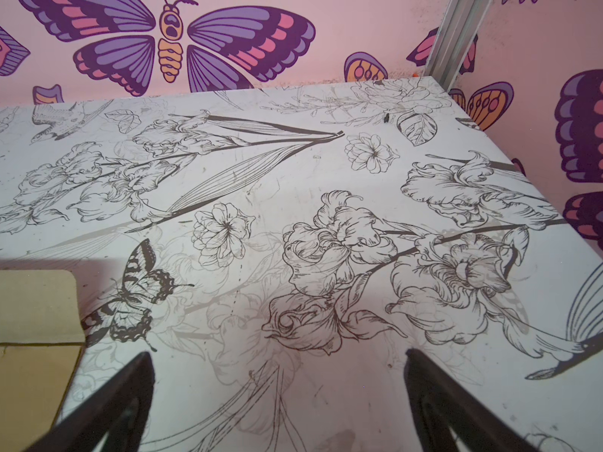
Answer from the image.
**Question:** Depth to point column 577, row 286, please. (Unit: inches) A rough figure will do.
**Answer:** 8 in

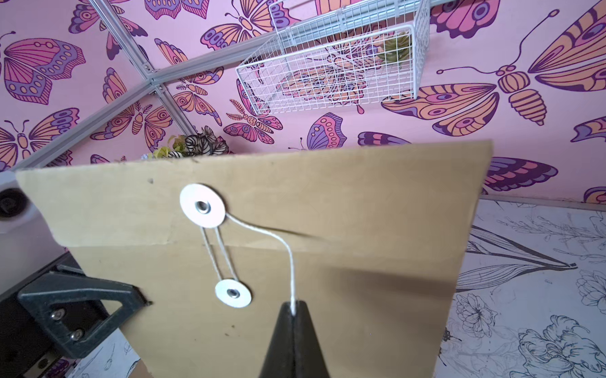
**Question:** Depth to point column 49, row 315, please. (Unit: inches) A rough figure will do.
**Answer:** 6 in

